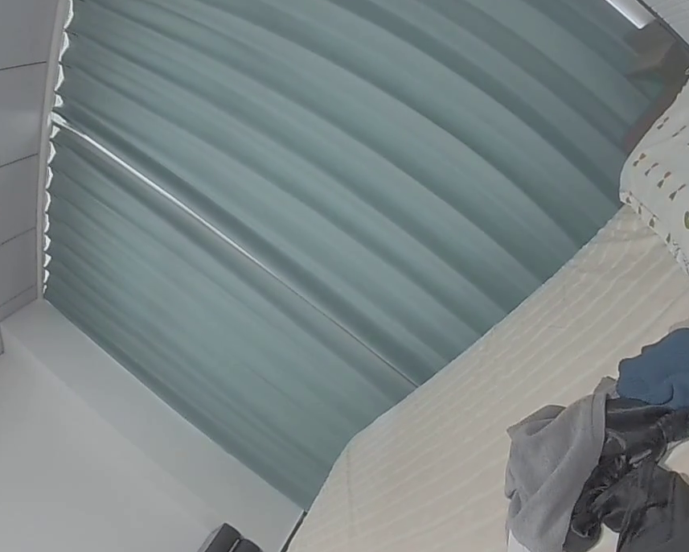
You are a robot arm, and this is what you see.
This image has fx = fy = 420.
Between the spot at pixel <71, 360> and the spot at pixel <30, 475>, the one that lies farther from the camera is the spot at pixel <71, 360>.
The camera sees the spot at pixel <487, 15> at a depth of 1.4m.
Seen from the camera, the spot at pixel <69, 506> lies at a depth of 2.3m.
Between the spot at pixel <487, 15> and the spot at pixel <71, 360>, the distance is 3.3m.
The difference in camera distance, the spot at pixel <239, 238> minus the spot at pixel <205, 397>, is -0.7m.
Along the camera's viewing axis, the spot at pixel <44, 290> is 2.9m out.
